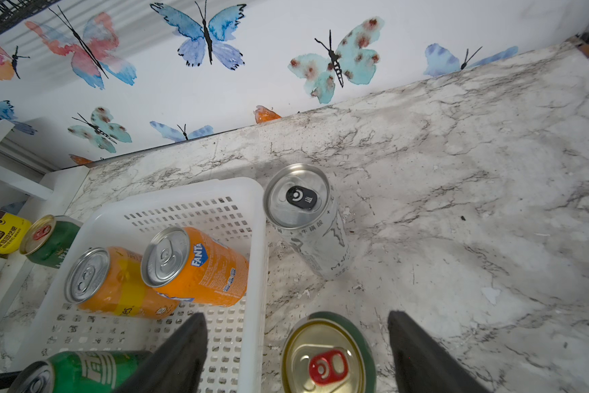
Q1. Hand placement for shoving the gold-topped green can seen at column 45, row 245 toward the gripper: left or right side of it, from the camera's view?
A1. Left

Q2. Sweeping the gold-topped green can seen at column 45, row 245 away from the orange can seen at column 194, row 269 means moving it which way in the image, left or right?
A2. Left

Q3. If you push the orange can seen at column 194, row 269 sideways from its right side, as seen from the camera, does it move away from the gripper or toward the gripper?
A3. Away from the gripper

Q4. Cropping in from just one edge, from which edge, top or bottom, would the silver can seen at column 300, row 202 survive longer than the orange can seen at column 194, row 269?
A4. Bottom

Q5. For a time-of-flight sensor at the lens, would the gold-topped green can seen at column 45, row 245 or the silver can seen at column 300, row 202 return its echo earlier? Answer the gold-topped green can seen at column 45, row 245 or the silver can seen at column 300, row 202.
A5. The silver can

